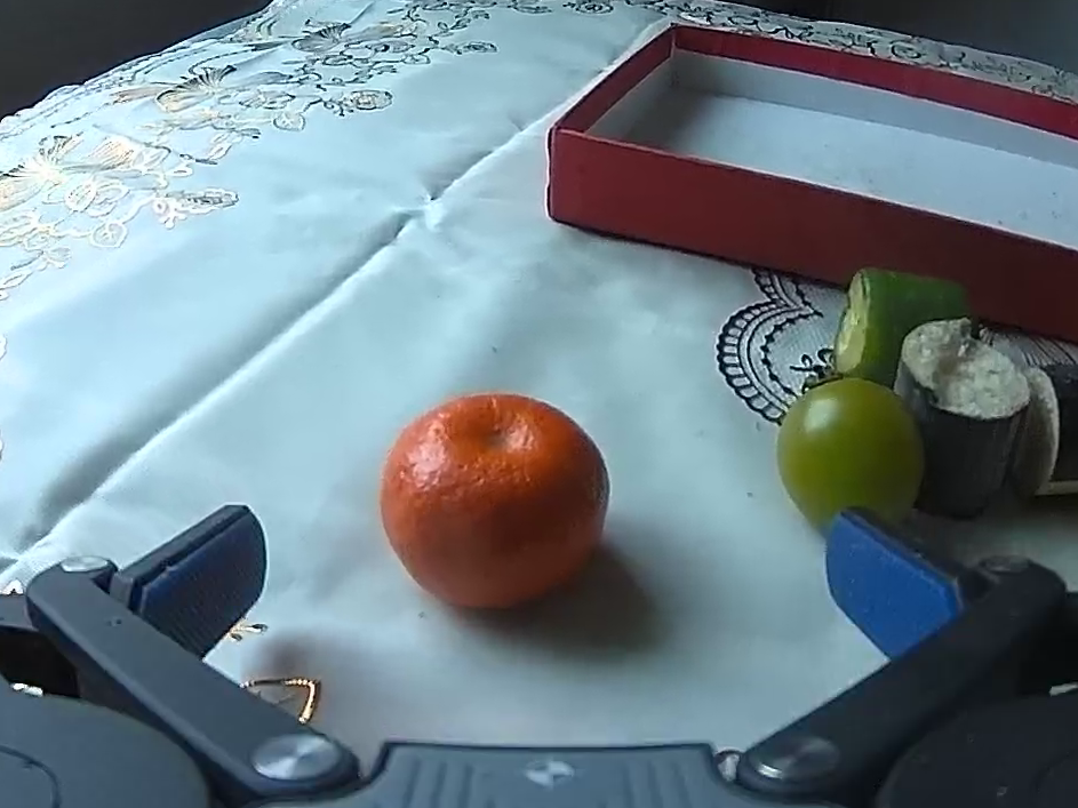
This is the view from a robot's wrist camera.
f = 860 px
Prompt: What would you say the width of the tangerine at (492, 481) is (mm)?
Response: About 44 mm across.

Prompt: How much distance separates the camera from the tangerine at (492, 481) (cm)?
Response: Depth: 15.3 cm.

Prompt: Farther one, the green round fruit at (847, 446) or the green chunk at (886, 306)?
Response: Probably the green chunk.

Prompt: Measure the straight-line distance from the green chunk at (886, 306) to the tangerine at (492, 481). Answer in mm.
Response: Close to 122 mm.

